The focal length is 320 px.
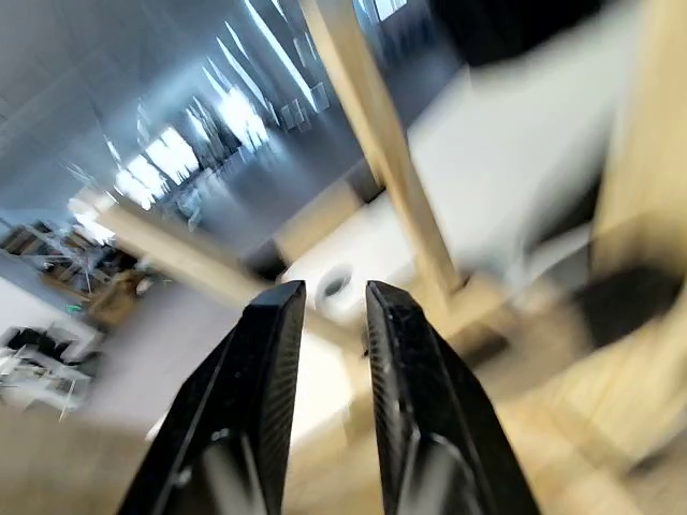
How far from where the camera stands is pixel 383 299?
0.255 ft

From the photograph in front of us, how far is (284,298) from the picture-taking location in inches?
3.14

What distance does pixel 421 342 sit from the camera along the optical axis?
0.065 meters

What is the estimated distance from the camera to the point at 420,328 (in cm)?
6.8

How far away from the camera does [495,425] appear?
0.192ft

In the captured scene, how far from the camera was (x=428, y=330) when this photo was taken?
0.068 metres
